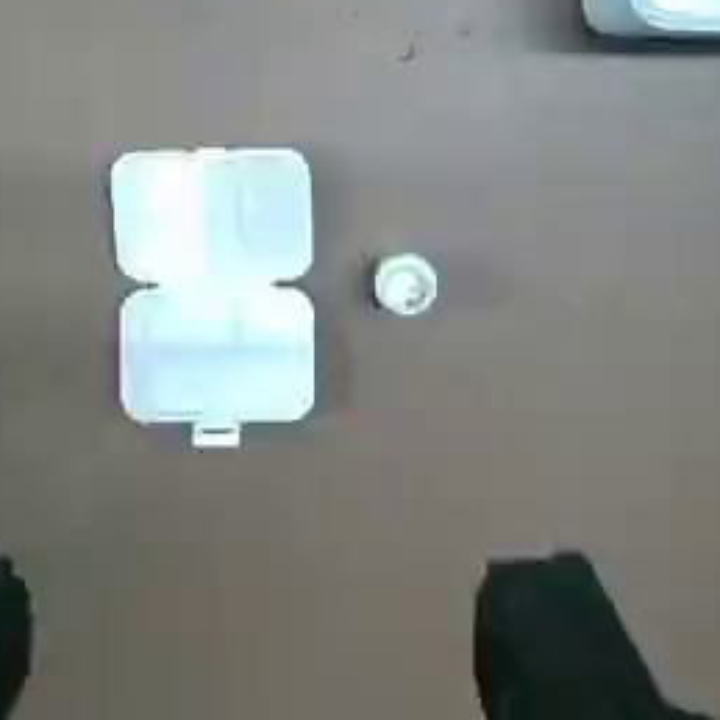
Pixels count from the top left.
Looking at the picture, what's the actual width of the small white medicine box?
9.9 centimeters
What's the camera's distance to the tiny white medicine bottle?
57.5 centimeters
what length is the small white medicine box
16.4 centimeters
